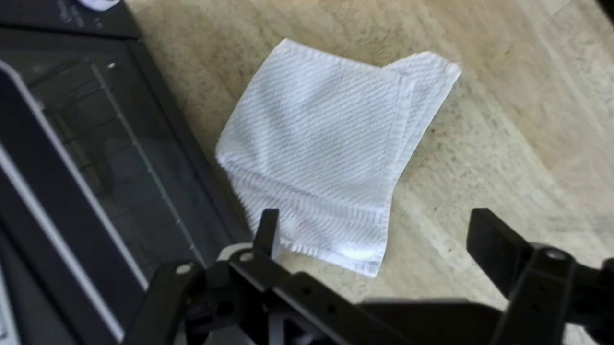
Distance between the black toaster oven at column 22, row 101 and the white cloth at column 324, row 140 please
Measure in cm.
22.2 centimeters
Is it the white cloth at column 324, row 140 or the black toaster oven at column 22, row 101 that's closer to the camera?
the black toaster oven
